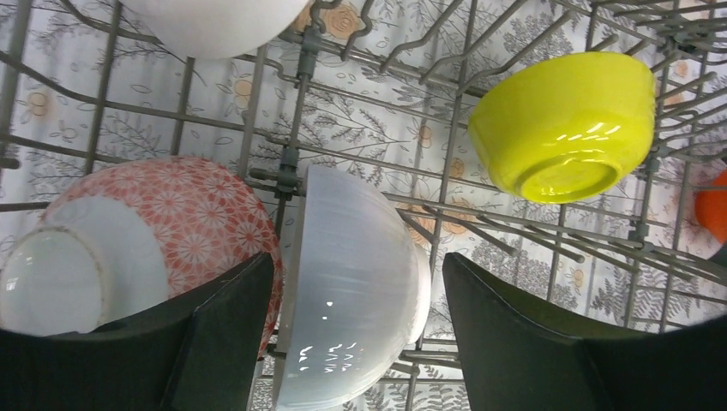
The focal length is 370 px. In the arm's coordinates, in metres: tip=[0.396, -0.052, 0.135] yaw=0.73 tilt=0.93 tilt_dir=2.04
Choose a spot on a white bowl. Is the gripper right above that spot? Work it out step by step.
White bowl: at (351, 299)
Where the gripper would land: (359, 255)
Error right in the picture ≈ -0.007 m
Error up in the picture ≈ -0.014 m
Picture right, in the arm's axes = (cos(yaw), sin(yaw)) = (cos(0.73), sin(0.73)) = (0.745, 0.667)
Picture up, in the arm's axes = (-sin(yaw), cos(yaw)) = (-0.667, 0.745)
Move = error right · picture right + error up · picture up = -0.007 · (0.745, 0.667) + (-0.014) · (-0.667, 0.745) = (0.004, -0.015) m
Target = tip + move = (0.396, -0.052) + (0.004, -0.015) = (0.400, -0.067) m
Length of the move = √(0.004² + (-0.015)²) = 0.016 m
Lined up (within 0.02 m)? 0.016 < 0.02, so yes
